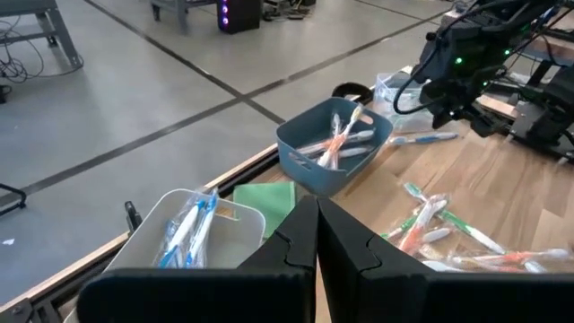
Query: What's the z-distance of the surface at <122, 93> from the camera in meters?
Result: 2.26 m.
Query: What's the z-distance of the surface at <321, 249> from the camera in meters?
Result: 0.09 m.
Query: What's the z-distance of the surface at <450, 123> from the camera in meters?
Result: 0.71 m.
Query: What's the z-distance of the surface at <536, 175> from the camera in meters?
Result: 0.59 m.
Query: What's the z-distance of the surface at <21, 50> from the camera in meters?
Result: 2.57 m.
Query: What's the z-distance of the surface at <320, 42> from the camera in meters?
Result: 3.39 m.
